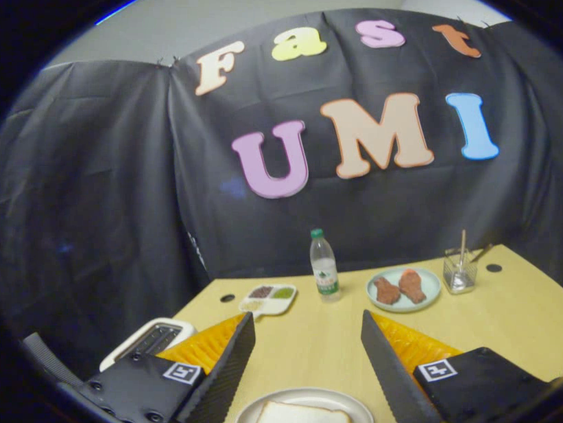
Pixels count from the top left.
sensor-to-spot at pixel (272, 157) distance: 0.863 m
the spot at pixel (388, 181) / the spot at pixel (387, 171) distance: 0.044 m
distance from the spot at pixel (325, 364) to the spot at pixel (210, 342): 0.393 m
closer one (the spot at pixel (301, 110), the spot at pixel (210, 342)): the spot at pixel (210, 342)
